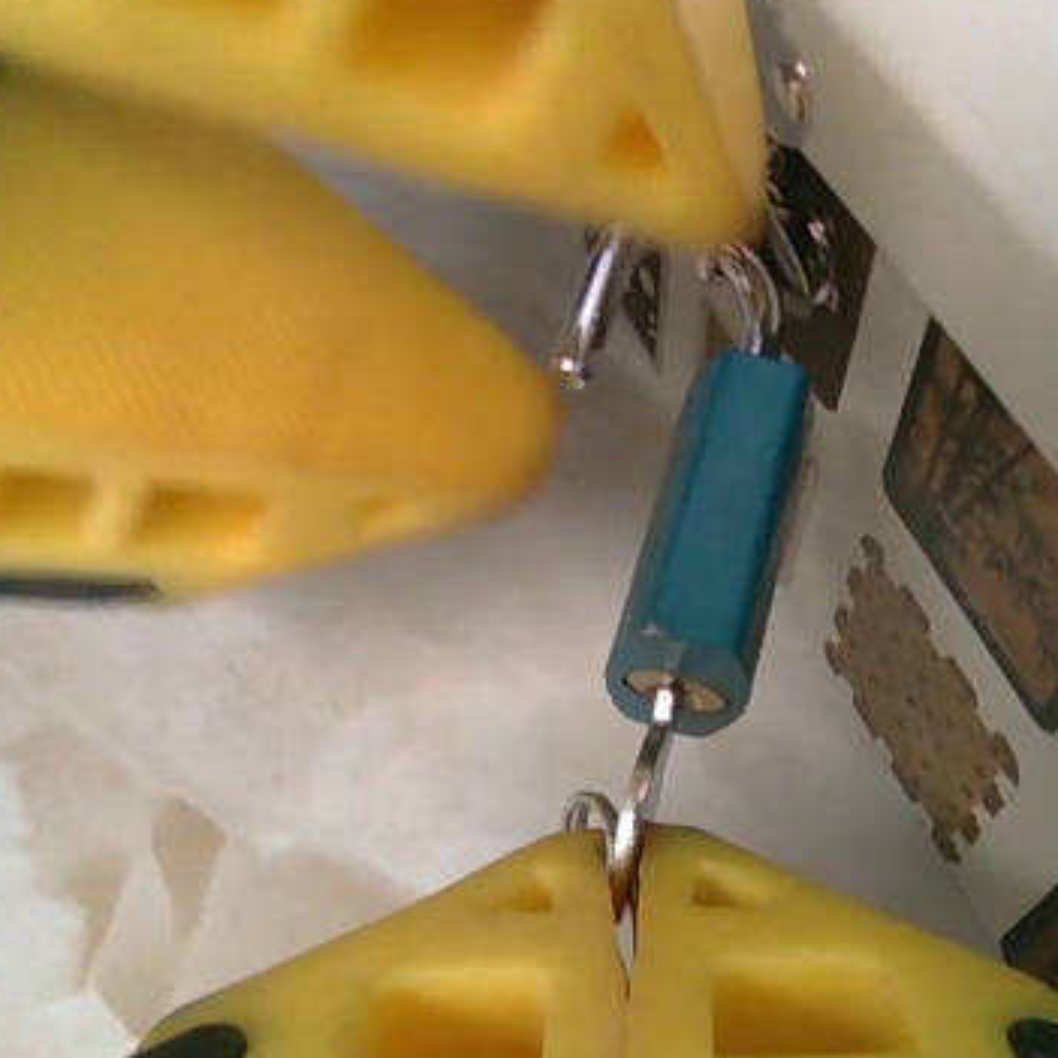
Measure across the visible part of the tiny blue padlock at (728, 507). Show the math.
Actual size ≈ 1.1 cm
Endpoints: (662, 488), (789, 526)
Apparent size = √((789 - 662)² + (526 - 488)²) = 133 px
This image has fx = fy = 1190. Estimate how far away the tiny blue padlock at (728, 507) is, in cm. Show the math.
Distance = focal length · actual size / apparent size = 1190 · 1.1 / 133 = 9.8 cm
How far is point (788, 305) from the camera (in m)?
0.11
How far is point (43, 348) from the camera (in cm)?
7.9
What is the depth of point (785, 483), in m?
0.10
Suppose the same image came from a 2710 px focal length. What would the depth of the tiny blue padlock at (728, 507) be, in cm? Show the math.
Distance = focal length · actual size / apparent size = 2710 · 1.1 / 133 = 22.4 cm
